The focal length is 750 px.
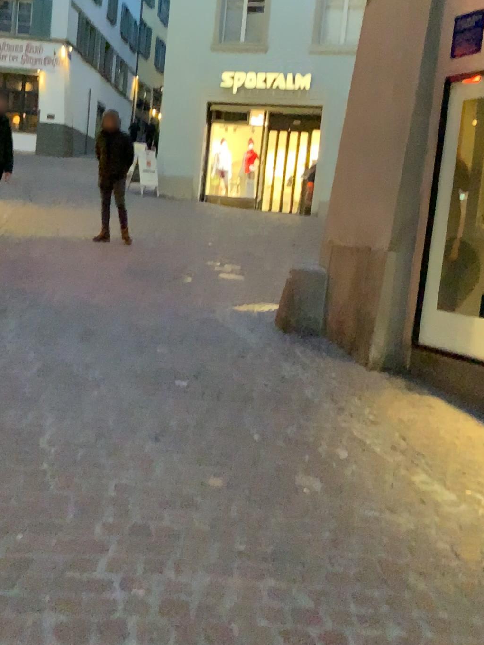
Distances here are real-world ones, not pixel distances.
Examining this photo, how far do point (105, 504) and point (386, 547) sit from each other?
104cm

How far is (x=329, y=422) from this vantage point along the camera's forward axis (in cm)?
411

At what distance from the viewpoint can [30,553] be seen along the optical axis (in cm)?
234

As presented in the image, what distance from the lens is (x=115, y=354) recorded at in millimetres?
4737

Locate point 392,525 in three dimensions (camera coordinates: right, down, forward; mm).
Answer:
(593, 799, 3030)

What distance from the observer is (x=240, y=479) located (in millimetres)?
3198

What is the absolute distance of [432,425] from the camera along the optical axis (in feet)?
14.4

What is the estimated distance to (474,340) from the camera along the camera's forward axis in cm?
471

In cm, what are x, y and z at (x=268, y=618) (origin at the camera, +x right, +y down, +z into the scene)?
(8, 86, 224)

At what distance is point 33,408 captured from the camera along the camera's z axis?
360 centimetres

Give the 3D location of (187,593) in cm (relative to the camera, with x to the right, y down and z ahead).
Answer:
(-17, 80, 227)

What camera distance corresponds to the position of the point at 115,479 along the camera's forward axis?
298 cm

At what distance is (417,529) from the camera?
3.04 metres
